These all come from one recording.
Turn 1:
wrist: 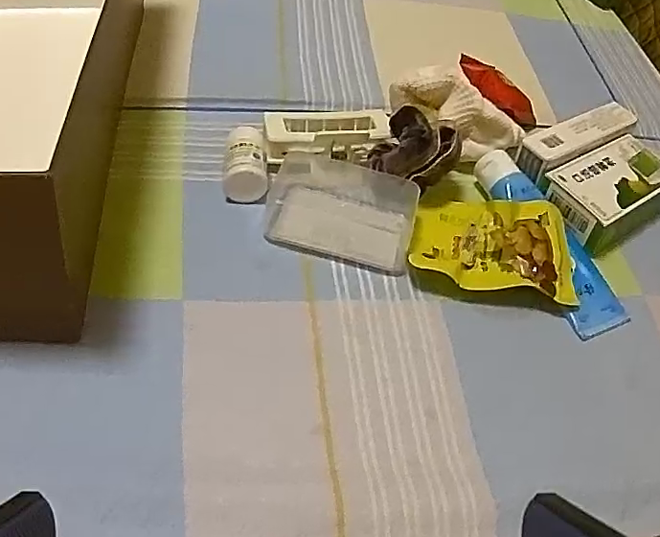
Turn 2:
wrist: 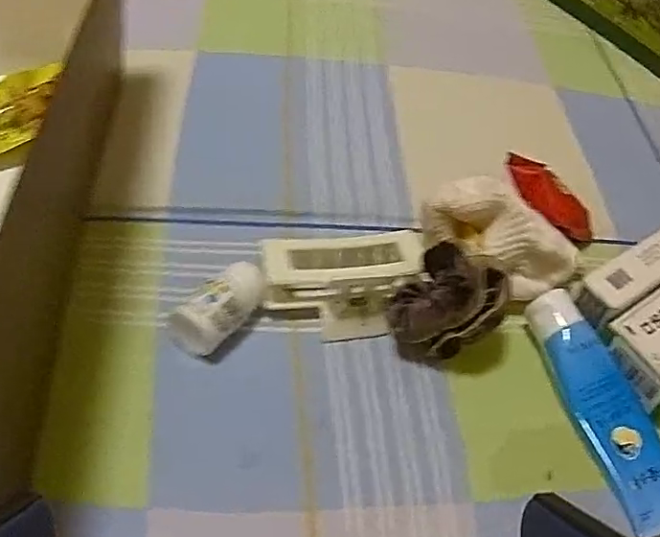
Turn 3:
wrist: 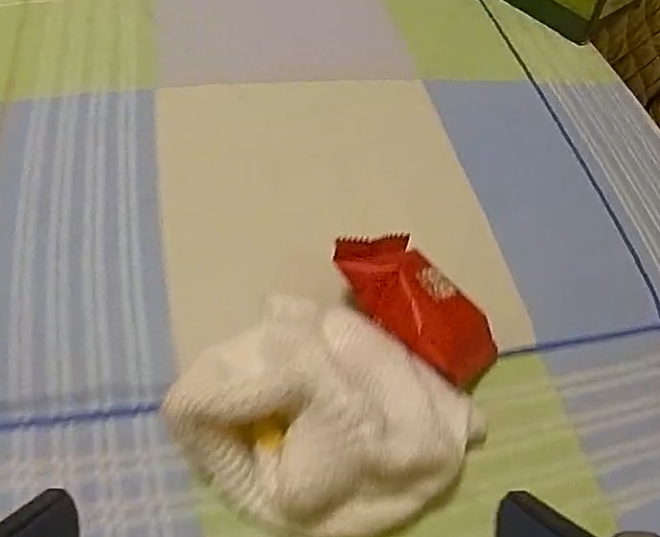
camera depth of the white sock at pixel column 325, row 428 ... 0.19 m
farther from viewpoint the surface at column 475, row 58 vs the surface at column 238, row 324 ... the surface at column 475, row 58
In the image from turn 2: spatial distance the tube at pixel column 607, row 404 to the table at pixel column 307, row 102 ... 0.28 m
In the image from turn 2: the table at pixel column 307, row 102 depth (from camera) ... 0.48 m
